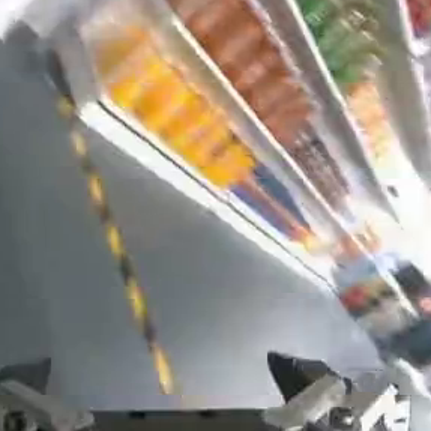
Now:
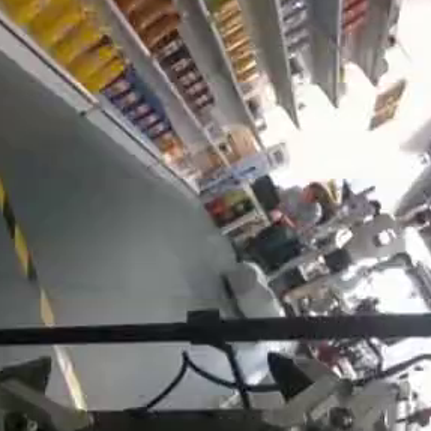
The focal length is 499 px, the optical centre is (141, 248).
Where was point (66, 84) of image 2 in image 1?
[197, 184]
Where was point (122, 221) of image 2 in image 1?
[258, 322]
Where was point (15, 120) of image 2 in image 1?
[149, 224]
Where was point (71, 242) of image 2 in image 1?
[210, 351]
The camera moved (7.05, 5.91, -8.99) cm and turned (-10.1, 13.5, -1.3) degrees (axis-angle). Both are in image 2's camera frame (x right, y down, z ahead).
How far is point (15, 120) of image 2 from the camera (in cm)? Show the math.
Match in image 1: (149, 224)
Lens distortion: small
Corrected for the turn = (149, 224) rotated by (10.1, -13.5, 1.3) degrees = (30, 131)
Shift in x = 30 - 15 = 15 px
Pixels from centre = 30 - 141 = -111 px
Depth = (focal length * move right - pixels from centre * move ahead) / shift = (499 * 7.05 - (-111) * (-8.99)) / 15 = (3517.95 - 997.89) / 15 = 2520.06 / 15 = 168.0 cm
